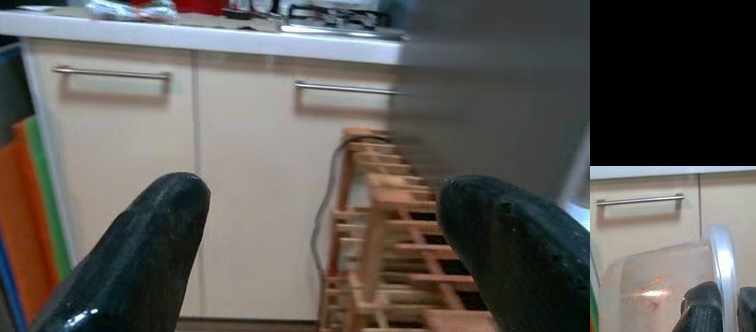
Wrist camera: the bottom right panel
(1) How far is the tub located at column 658, row 311 from where the picture was taken? I need it in mm. Reply in plain English.
Solution: The tub located at column 658, row 311 has a depth from the camera of 135 mm.
(2) In terms of depth, which comes first from the camera: the spot at column 677, row 323 or the spot at column 603, row 214? Reply in plain English.
Solution: When the spot at column 677, row 323 and the spot at column 603, row 214 are compared by distance to the camera, the closer is the spot at column 677, row 323.
(3) how far away is the tub located at column 658, row 311 from the spot at column 595, row 231
I need it in mm. Reply in plain English.
Solution: Measured in 3D, the distance from the spot at column 595, row 231 to the tub located at column 658, row 311 is 607 mm.
(4) Depth reading at the spot at column 595, row 231? I need it in mm. Reply in plain English.
Solution: The spot at column 595, row 231 is at a depth of 710 mm.
